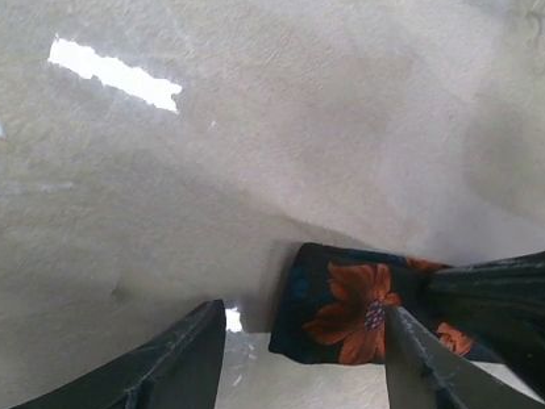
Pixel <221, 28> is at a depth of 14.2 cm.
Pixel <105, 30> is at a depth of 12.9 cm.
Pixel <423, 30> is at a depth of 17.7 cm.
